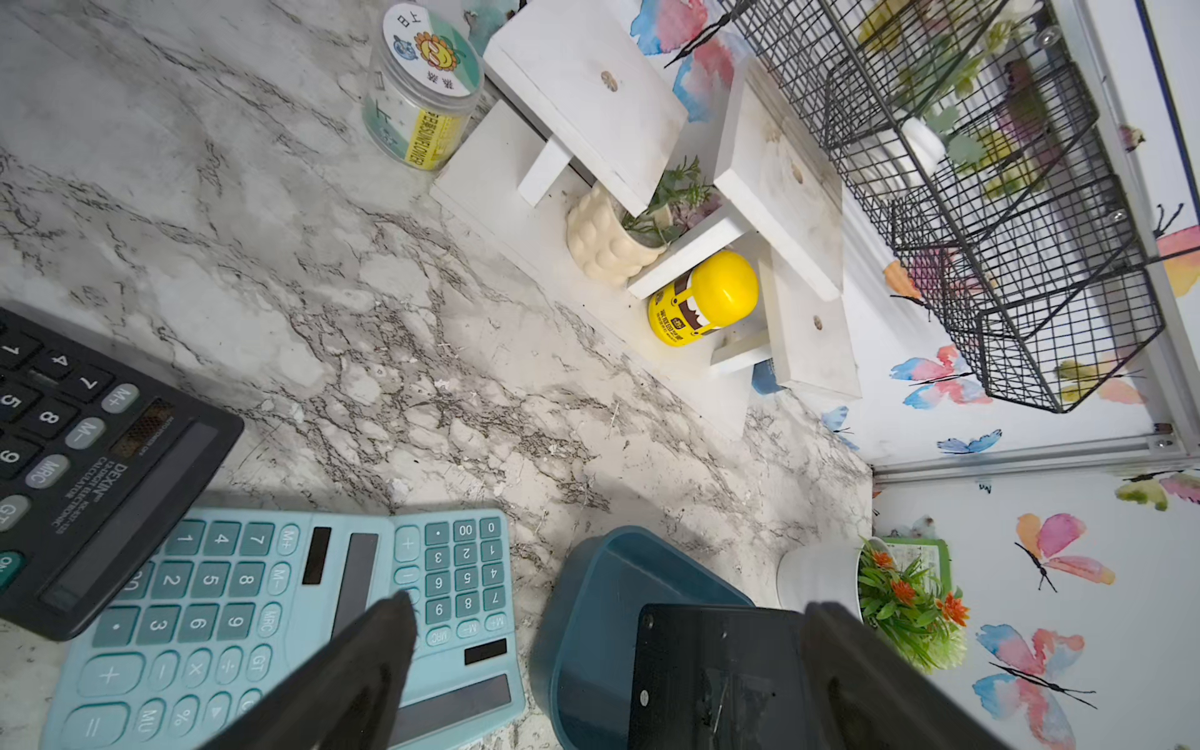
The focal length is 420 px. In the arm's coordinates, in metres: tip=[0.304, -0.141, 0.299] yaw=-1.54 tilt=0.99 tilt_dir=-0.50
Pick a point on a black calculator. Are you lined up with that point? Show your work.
Black calculator: pixel (114, 449)
Going straight down, the gripper lands at: (377, 567)
Gap right in the picture ≈ -0.141 m
Gap up in the picture ≈ 0.063 m
Picture right, in the arm's axes = (cos(yaw), sin(yaw)) = (cos(-1.54), sin(-1.54)) = (0.031, -1.000)
Picture up, in the arm's axes = (-sin(yaw), cos(yaw)) = (1.000, 0.031)
Move = gap right * picture right + gap up * picture up = -0.141 * (0.031, -1.000) + 0.063 * (1.000, 0.031) = (0.059, 0.143) m
Target = tip + move = (0.304, -0.141) + (0.059, 0.143) = (0.363, 0.002) m
Length of the move = sqrt(0.059^2 + 0.143^2) = 0.155 m
Lined up (within 0.02 m)? 0.155 >= 0.02, so no
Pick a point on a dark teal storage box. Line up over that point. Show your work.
Dark teal storage box: pixel (627, 571)
Going straight down, the gripper lands at: (377, 567)
Gap right in the picture ≈ 0.240 m
Gap up in the picture ≈ -0.013 m
Picture right, in the arm's axes = (cos(yaw), sin(yaw)) = (cos(-1.54), sin(-1.54)) = (0.031, -1.000)
Picture up, in the arm's axes = (-sin(yaw), cos(yaw)) = (1.000, 0.031)
Move = gap right * picture right + gap up * picture up = 0.240 * (0.031, -1.000) + (-0.013) * (1.000, 0.031) = (-0.006, -0.240) m
Target = tip + move = (0.304, -0.141) + (-0.006, -0.240) = (0.298, -0.381) m
Length of the move = sqrt((-0.006)^2 + (-0.240)^2) = 0.240 m
Already lined up (within 0.02 m)? 0.240 >= 0.02, so no
